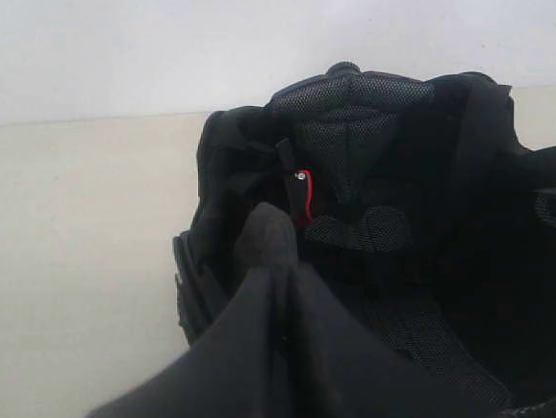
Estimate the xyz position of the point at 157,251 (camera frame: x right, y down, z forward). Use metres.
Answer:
(-0.107, 0.038, 0.423)

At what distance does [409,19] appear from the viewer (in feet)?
2.07

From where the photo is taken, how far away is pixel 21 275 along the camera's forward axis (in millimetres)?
402

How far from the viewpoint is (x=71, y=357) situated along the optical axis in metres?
0.33

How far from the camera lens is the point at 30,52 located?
58.5cm

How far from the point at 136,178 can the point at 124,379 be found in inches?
10.22

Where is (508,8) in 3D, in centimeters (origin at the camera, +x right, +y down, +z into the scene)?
(31.3, -27.3, 63.8)

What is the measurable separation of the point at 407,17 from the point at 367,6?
60 mm

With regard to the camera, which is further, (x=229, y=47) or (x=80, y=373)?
(x=229, y=47)

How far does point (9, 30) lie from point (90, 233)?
0.989ft

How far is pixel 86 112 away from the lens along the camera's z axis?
646 mm

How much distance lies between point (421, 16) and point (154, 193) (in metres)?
0.42

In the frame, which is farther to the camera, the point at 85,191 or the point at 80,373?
the point at 85,191

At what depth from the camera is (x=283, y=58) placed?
0.63 metres

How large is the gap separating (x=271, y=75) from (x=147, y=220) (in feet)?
0.96

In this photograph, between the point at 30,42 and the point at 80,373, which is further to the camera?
the point at 30,42

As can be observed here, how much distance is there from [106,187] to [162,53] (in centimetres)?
20.2

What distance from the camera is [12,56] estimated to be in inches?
23.07

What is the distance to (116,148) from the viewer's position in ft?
1.92

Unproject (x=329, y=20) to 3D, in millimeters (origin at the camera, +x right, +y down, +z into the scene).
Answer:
(67, -246, 612)

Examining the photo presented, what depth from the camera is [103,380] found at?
0.32 metres
